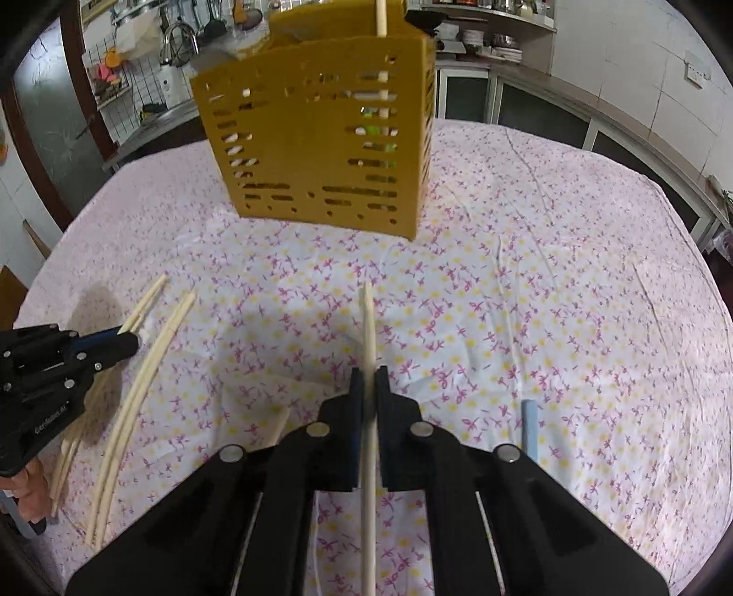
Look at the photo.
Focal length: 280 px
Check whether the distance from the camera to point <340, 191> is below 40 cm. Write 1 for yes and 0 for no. 1
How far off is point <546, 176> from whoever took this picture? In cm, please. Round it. Its depth is about 23 cm.
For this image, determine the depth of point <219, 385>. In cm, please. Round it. Estimated at 13 cm.
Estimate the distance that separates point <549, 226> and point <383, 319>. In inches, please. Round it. I'd say 6 in.
